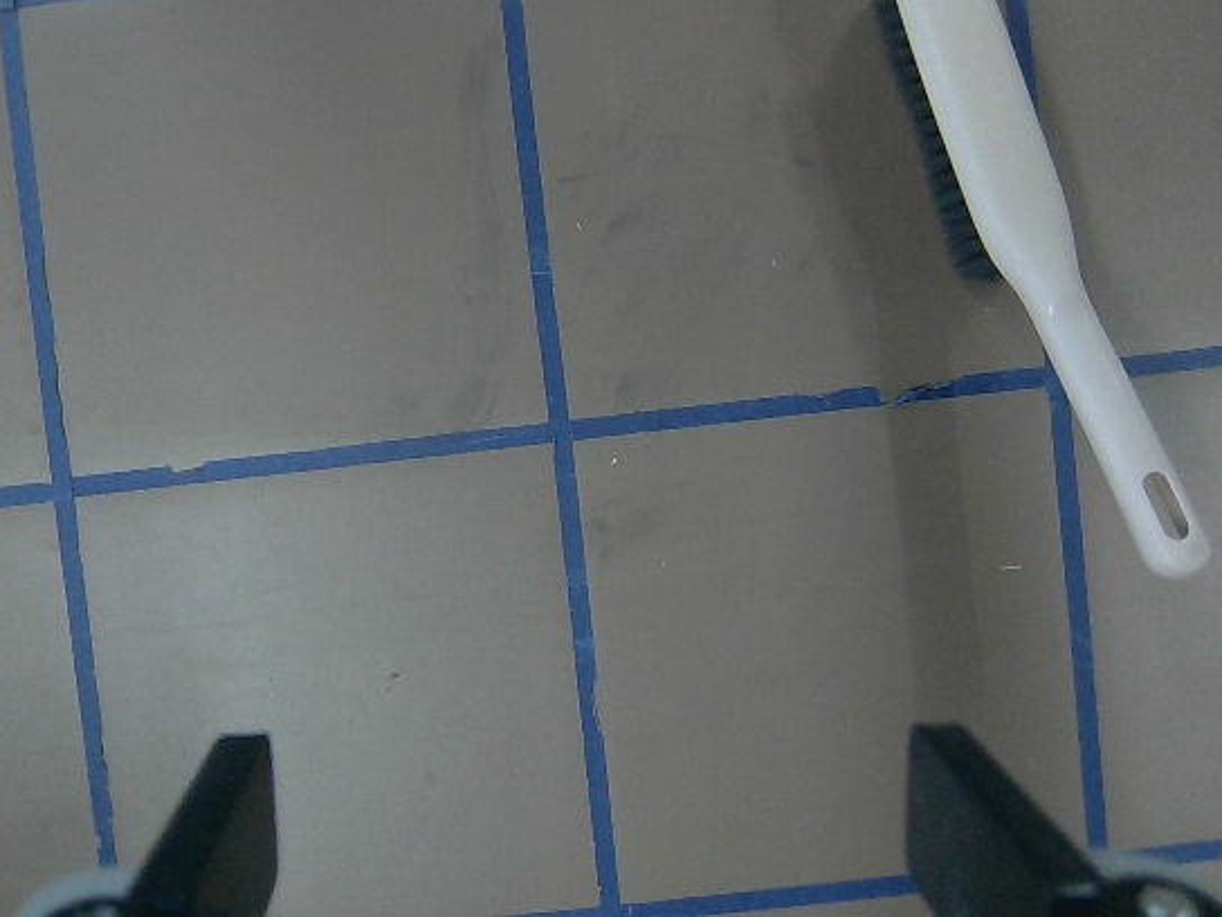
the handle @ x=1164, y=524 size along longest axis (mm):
120
